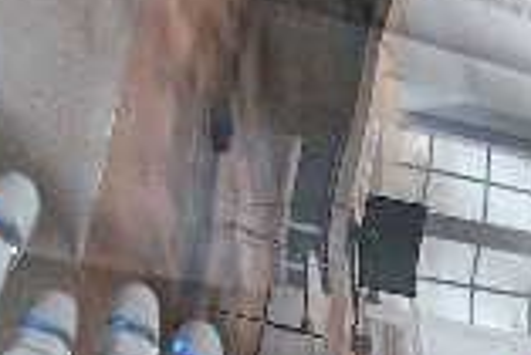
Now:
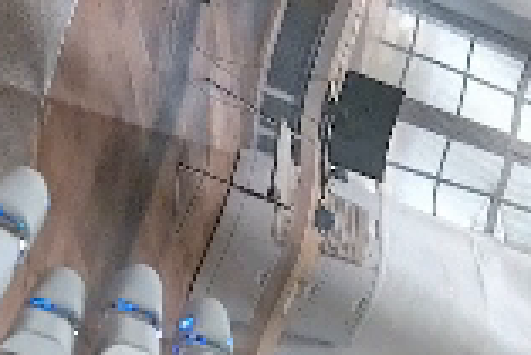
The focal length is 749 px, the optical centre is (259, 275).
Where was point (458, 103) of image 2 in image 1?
[482, 210]
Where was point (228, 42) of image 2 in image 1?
[249, 186]
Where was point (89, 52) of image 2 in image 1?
[118, 216]
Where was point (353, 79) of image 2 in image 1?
[375, 202]
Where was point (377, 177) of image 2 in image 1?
[410, 294]
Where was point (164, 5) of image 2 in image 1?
[184, 161]
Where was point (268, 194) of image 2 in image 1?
[303, 326]
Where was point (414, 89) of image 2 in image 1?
[437, 203]
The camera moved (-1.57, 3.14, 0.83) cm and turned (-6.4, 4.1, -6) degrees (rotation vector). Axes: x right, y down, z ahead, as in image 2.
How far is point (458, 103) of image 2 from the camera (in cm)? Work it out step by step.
Match in image 1: (482, 210)
Lens distortion: small, but non-square pixels can throw off triangulation
Depth by eye ~ 65.1 cm
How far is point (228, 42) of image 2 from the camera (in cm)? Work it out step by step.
Match in image 1: (249, 186)
Lens distortion: small, but non-square pixels can throw off triangulation
Depth by eye ~ 57.8 cm
